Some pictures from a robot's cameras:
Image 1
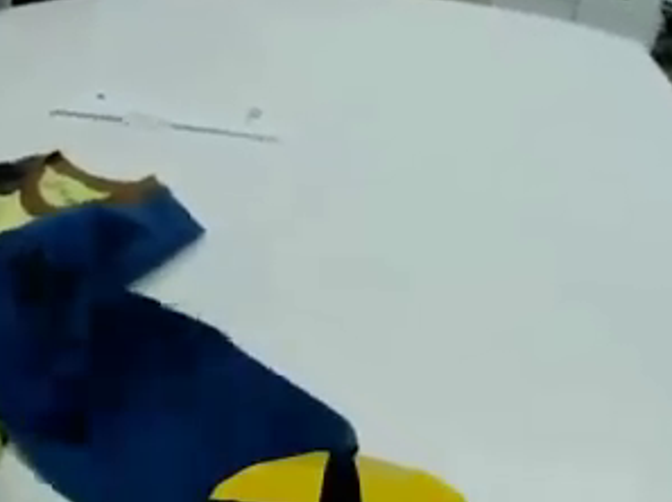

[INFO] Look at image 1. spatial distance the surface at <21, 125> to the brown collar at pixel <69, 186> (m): 0.195
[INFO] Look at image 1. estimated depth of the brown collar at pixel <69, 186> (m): 0.340
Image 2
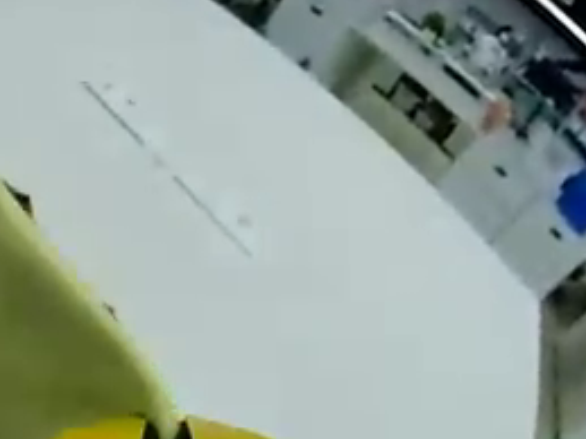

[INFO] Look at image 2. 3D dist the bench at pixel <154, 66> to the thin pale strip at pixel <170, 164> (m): 0.224
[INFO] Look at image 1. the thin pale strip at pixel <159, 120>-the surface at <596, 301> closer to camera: surface at <596, 301>
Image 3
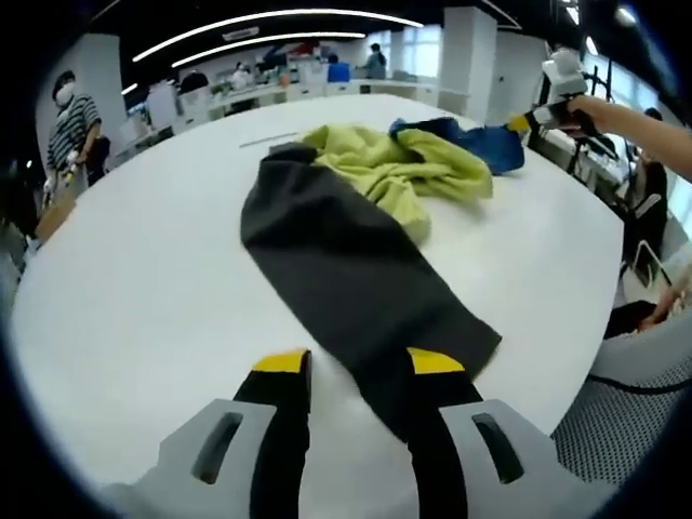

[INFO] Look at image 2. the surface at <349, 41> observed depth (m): 2.338
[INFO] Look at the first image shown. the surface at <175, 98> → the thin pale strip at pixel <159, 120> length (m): 0.052
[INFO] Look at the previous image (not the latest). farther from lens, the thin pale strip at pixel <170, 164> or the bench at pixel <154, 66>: bench
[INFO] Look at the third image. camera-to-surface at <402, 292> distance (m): 0.149
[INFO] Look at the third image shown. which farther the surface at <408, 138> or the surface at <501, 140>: surface at <501, 140>
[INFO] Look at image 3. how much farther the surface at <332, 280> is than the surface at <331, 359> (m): 0.036
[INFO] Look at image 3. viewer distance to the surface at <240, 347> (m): 0.123
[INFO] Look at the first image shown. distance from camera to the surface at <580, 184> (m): 0.354
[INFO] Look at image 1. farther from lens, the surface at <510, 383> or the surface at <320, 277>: surface at <320, 277>
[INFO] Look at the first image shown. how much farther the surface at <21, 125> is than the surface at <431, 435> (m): 0.239
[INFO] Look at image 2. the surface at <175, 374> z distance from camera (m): 0.318
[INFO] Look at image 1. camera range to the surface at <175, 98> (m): 0.466
